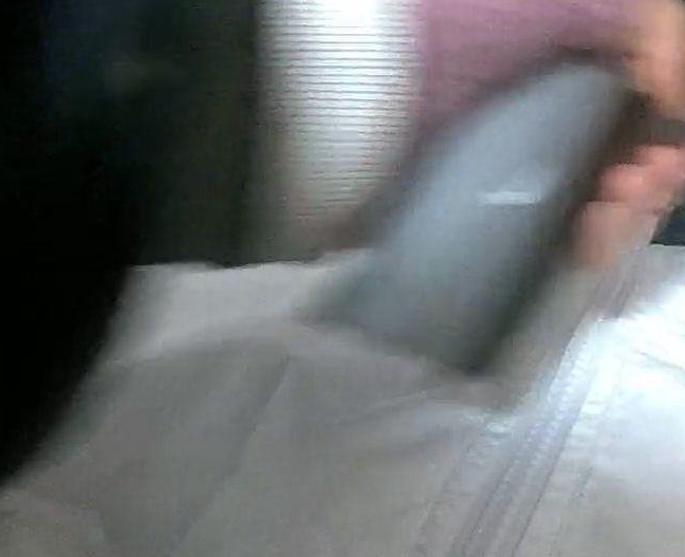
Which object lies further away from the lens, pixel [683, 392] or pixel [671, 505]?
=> pixel [683, 392]
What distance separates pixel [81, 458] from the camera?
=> 7.8 inches
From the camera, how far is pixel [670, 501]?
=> 6.2 inches
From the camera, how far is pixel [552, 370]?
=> 8.2 inches
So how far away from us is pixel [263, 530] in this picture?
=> 6.6 inches
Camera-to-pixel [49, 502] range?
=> 7.3 inches
